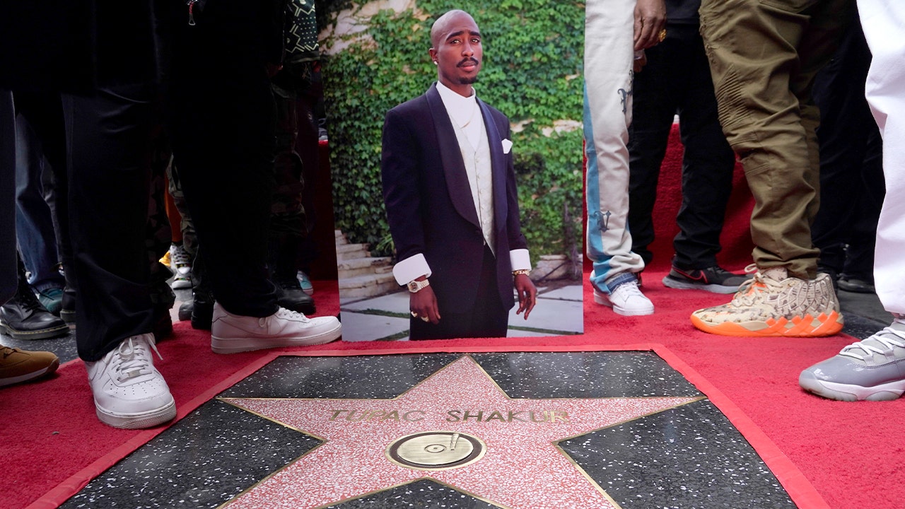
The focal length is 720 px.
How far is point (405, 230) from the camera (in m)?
1.69
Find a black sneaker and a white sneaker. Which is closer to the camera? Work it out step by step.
Black sneaker: at (705, 280), depth ≈ 235.4 cm
White sneaker: at (270, 331), depth ≈ 174.6 cm
Comparison: 174.6 < 235.4
Answer: white sneaker
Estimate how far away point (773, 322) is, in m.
1.69
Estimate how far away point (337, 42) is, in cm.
168.2
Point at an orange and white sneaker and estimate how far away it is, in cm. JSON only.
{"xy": [775, 308], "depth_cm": 169.4}
